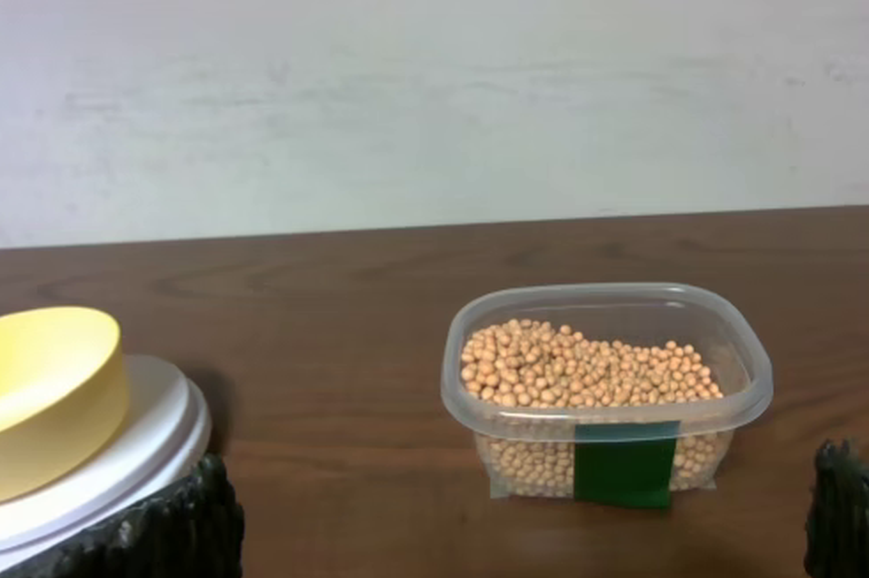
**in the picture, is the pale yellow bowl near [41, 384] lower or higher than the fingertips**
higher

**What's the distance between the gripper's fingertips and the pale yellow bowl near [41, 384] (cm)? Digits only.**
34.9

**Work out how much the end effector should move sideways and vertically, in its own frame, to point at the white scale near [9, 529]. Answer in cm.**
23.2 to the left; 12.8 down

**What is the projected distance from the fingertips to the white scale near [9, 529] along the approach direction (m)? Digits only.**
0.123

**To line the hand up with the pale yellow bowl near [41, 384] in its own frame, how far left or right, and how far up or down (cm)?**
26.7 to the left; 9.9 down

